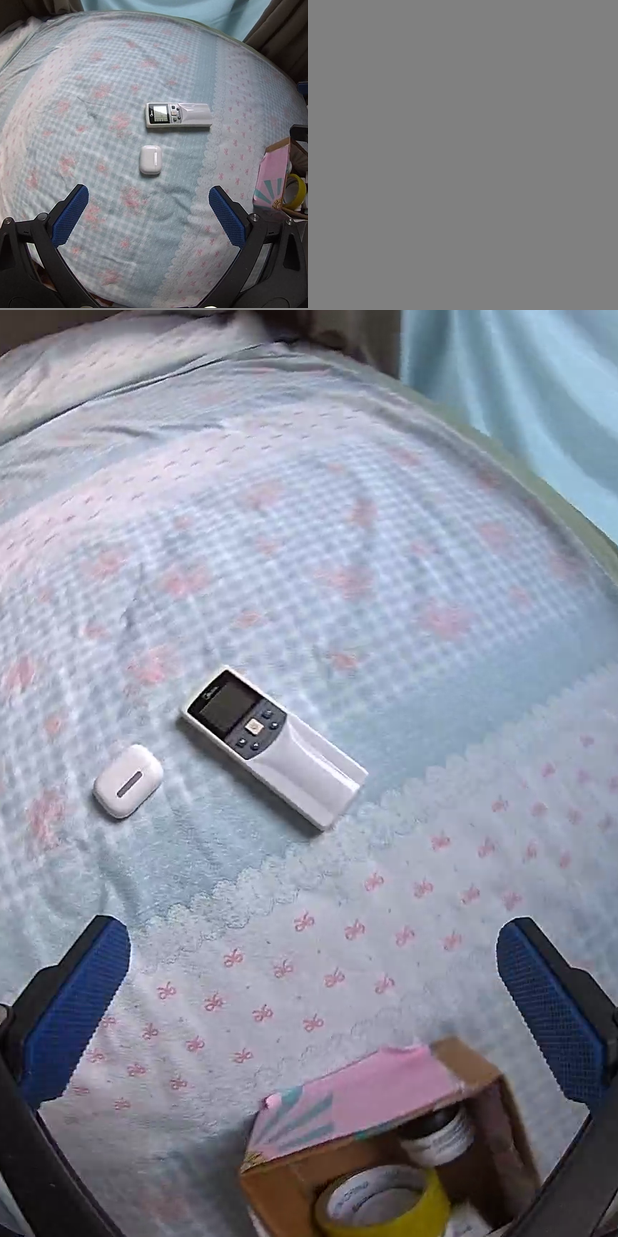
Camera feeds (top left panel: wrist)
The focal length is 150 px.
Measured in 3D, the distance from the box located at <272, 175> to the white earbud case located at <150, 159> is 309 millimetres.
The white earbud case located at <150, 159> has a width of 47 millimetres.
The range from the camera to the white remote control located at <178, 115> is 330 millimetres.
